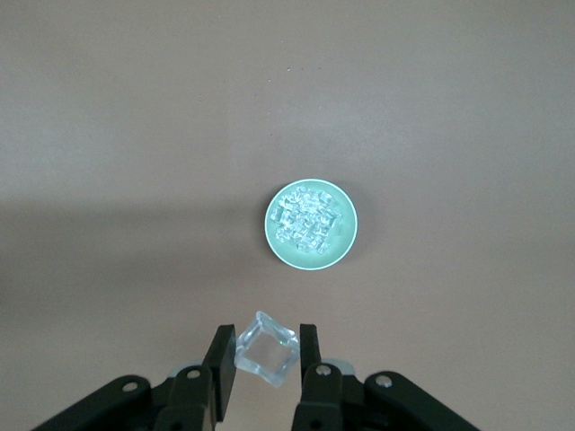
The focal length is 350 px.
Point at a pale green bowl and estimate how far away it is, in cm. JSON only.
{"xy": [351, 238], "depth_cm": 51.1}
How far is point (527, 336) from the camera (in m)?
0.590
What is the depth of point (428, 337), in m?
0.590
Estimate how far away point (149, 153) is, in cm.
54.2
